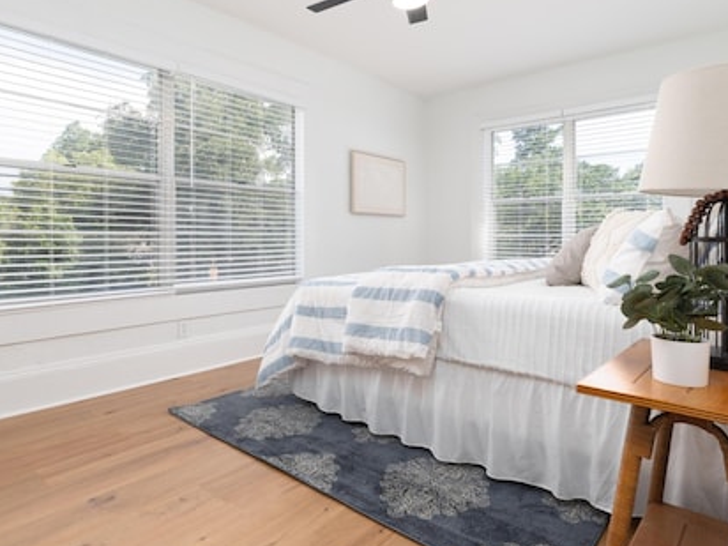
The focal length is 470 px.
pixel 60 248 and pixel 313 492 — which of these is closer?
pixel 313 492

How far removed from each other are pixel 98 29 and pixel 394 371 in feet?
8.59

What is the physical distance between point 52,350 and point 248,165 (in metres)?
1.86

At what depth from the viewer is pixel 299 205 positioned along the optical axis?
13.2 ft

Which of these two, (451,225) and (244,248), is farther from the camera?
(451,225)

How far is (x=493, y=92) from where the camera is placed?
4.89 metres

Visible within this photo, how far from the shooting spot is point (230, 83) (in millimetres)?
3370

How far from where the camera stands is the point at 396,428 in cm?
223

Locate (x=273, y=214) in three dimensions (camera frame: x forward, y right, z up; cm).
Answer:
(385, -77, 49)

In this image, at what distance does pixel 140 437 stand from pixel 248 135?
2.32 m

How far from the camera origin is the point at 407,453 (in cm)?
210

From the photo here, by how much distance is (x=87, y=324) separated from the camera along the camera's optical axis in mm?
2679

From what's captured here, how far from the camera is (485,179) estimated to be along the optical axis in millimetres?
5038

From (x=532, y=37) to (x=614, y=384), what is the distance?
3.55 m

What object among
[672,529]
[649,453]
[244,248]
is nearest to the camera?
[649,453]

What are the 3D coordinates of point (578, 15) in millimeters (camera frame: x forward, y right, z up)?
(3469, 1546, 1890)

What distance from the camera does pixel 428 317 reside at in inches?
78.9

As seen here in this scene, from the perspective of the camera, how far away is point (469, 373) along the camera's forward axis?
200 cm

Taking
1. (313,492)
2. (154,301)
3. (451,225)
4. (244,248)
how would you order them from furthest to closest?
(451,225) → (244,248) → (154,301) → (313,492)

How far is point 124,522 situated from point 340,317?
1.18m

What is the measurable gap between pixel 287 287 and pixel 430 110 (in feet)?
9.28

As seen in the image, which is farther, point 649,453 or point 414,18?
point 414,18

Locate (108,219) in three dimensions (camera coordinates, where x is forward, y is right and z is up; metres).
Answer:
(2.77, -1.58, 0.33)
